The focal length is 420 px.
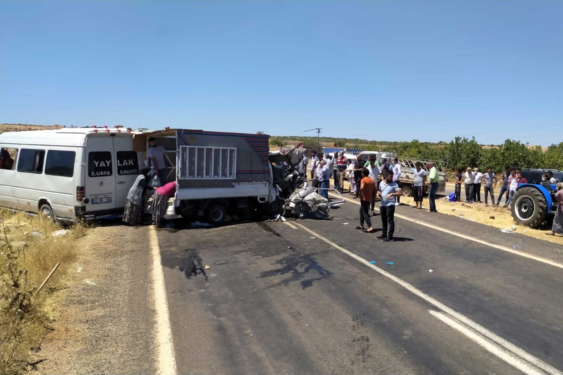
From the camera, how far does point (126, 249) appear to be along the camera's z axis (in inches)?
351

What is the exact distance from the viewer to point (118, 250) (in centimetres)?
877

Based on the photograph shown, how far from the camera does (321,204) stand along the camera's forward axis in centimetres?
1316

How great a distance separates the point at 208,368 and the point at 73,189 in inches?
305

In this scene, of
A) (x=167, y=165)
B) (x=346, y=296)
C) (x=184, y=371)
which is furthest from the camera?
(x=167, y=165)

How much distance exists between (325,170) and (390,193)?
6.75m

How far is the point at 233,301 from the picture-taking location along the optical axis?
6.11m

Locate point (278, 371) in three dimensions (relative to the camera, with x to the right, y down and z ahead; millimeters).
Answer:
(-30, 1814, 4172)

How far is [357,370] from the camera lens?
13.8 feet

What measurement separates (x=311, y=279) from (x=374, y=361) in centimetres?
275

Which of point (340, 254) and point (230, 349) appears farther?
point (340, 254)

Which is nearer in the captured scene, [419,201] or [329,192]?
[419,201]

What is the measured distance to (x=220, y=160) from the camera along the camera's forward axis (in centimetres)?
1152

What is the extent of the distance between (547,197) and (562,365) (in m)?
9.15

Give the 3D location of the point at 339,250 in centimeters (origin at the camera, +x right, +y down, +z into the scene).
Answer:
(125, 136, 907)

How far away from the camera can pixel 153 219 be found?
443 inches

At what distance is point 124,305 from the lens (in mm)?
5832

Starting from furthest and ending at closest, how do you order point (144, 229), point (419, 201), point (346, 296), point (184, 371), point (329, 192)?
point (329, 192)
point (419, 201)
point (144, 229)
point (346, 296)
point (184, 371)

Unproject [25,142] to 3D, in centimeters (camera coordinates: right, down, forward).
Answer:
(-702, -123, 1163)

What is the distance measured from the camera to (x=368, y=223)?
11.0m

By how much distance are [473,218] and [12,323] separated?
525 inches

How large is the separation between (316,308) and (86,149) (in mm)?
7361

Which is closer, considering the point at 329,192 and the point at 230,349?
the point at 230,349
